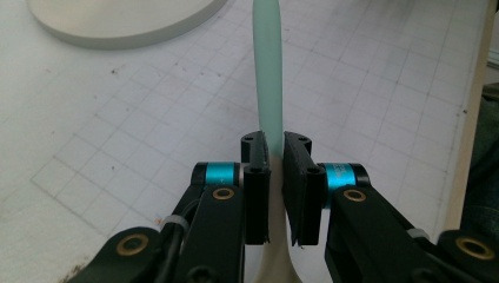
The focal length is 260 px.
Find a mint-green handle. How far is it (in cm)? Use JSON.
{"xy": [267, 44], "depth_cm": 11.7}
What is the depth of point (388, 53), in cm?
21.4
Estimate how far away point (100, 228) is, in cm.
15.2
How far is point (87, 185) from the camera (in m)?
0.165
